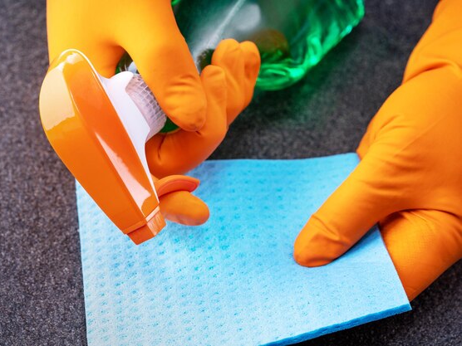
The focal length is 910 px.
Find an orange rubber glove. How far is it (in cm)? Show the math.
Position in the image: (218, 120)
Edges: (163, 175), (256, 47)
Size in pixels = √((256 - 163)² + (175 - 47)²) = 158 px
Physical size ≈ 7.5 cm
Depth = focal length × physical size / size in pixels = 910 × 7.5 / 158 = 43.2 cm
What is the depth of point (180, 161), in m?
0.431
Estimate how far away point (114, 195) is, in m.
0.380
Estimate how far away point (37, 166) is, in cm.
49.3
